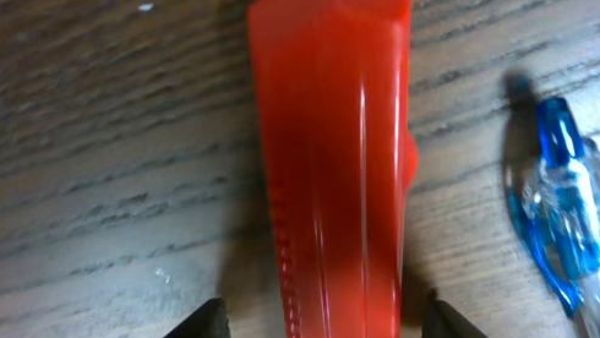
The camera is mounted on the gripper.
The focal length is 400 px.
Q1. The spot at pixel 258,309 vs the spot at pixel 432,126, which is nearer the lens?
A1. spot at pixel 432,126

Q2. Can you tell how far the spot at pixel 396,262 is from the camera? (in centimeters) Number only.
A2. 7.5

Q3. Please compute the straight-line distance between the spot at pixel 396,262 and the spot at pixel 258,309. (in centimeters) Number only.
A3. 4.1

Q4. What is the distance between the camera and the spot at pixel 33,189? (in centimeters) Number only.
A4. 8.7

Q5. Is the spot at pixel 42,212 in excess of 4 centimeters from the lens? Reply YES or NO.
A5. YES.

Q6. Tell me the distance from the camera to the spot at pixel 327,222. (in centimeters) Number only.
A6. 7.2

